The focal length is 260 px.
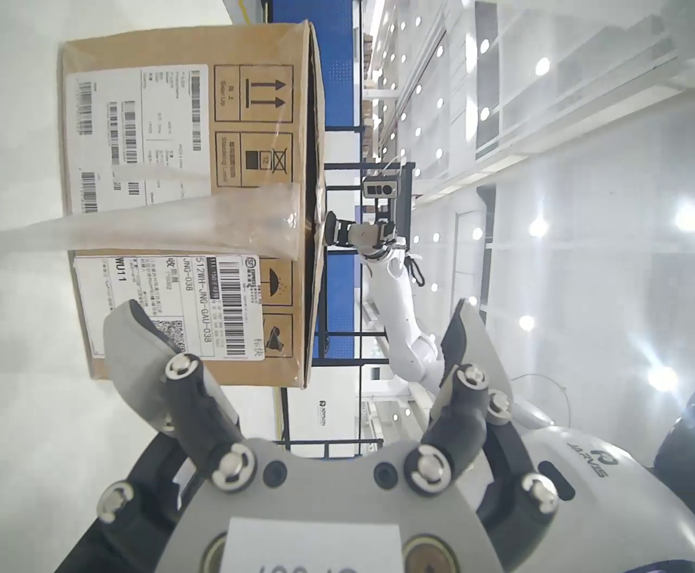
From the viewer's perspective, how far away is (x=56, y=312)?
0.512ft

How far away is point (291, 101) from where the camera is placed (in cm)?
15.2

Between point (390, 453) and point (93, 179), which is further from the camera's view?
point (93, 179)

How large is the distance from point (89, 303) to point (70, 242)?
4.6cm

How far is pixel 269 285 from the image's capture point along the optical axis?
17.5 cm

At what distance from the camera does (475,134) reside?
4543mm

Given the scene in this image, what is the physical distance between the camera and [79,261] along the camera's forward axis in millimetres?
167

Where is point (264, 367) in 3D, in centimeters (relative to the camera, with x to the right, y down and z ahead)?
(-4.9, 5.5, 18.7)

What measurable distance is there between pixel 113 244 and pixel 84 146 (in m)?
0.067

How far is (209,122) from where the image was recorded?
15.3cm

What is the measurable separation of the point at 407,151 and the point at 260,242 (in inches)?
263.16

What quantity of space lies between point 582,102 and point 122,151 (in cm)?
486.0

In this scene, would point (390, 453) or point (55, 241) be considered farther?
point (55, 241)

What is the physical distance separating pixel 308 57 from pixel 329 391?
12.151 feet

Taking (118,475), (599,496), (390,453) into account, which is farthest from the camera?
(599,496)

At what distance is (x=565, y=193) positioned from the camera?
3407 mm

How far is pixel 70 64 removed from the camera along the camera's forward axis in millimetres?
141

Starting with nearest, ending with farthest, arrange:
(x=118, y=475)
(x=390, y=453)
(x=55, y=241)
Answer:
(x=390, y=453) < (x=55, y=241) < (x=118, y=475)

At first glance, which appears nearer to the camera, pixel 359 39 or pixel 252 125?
pixel 252 125

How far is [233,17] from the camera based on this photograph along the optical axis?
195.4 centimetres

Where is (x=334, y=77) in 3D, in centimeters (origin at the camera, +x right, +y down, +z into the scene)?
(3.0, -243.6, 286.2)

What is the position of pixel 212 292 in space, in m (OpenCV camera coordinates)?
(-0.081, 0.001, 0.175)

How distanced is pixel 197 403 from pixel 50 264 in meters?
0.173
